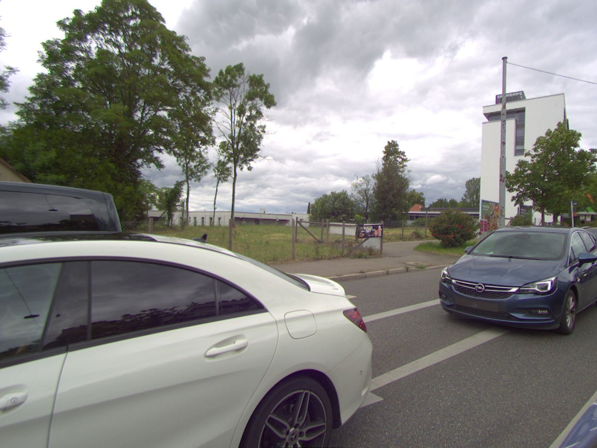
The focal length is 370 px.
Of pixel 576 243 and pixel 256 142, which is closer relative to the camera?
pixel 576 243

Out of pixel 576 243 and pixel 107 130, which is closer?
pixel 576 243

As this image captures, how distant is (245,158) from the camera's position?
31.8 metres

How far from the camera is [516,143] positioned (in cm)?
6963

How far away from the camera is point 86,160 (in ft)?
70.7

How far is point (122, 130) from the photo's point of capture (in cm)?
2264

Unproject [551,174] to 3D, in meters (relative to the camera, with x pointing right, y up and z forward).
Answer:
(17.96, 3.34, 25.79)

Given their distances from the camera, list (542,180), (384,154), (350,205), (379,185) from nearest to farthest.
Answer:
1. (542,180)
2. (350,205)
3. (379,185)
4. (384,154)

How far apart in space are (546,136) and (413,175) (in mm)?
31274

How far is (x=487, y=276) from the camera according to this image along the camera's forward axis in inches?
201

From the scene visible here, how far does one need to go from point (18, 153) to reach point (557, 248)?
24242mm

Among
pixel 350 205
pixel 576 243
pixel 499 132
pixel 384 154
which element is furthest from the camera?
pixel 499 132

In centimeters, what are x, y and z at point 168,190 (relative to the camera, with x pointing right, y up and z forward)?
(-952, 239, 2742)

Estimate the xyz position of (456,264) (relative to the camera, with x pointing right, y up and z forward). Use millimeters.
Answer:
(2473, -610, 5726)

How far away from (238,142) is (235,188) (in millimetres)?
3952

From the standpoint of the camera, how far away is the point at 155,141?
27930 millimetres

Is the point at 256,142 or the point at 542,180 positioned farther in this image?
the point at 256,142

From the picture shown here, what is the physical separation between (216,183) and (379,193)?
2881 cm

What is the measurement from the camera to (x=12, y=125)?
62.1 ft

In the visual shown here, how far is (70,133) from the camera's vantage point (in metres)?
21.6

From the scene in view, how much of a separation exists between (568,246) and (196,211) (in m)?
66.8

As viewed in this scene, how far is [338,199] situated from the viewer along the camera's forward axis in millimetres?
55701

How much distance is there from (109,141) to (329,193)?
124ft
